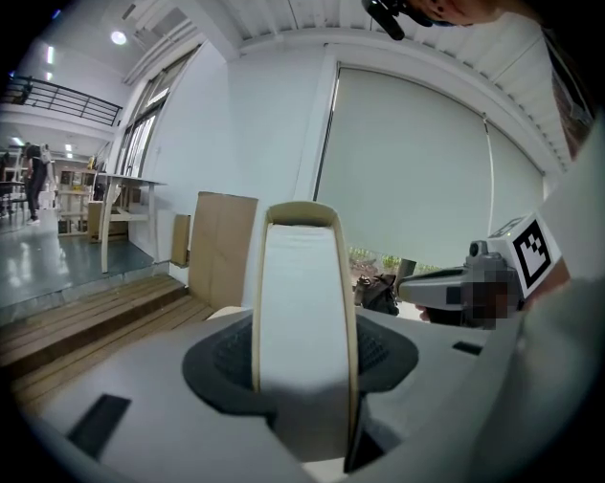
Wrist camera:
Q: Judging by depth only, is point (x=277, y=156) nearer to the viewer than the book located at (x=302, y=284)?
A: no
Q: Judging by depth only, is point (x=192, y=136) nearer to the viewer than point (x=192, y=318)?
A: no
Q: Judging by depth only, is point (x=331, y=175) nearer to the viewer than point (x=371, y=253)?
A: yes
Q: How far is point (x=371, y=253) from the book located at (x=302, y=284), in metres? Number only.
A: 1.395
